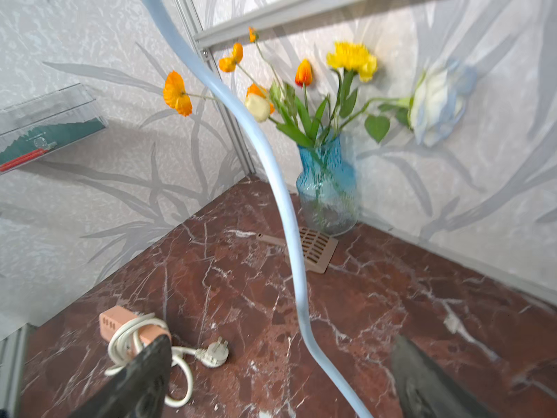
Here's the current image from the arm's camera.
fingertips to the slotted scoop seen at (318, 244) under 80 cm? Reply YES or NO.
YES.
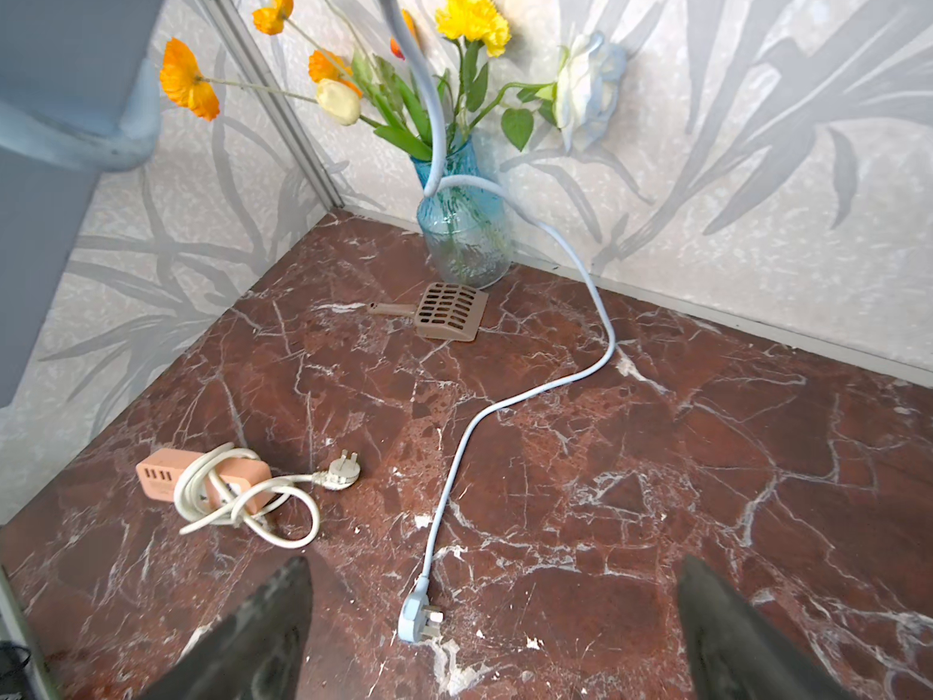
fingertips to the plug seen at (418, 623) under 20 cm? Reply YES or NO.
NO.
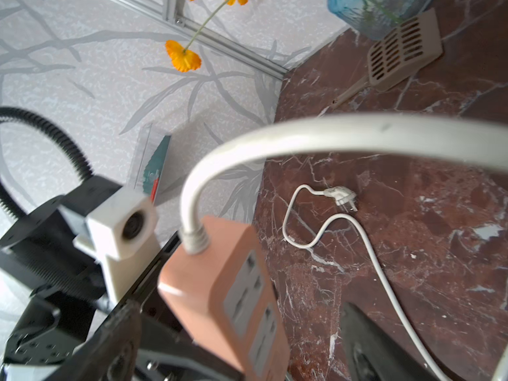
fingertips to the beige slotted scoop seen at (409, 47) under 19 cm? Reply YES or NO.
NO.
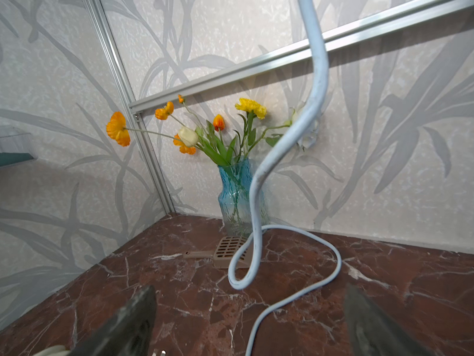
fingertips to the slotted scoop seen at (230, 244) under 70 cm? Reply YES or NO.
YES.
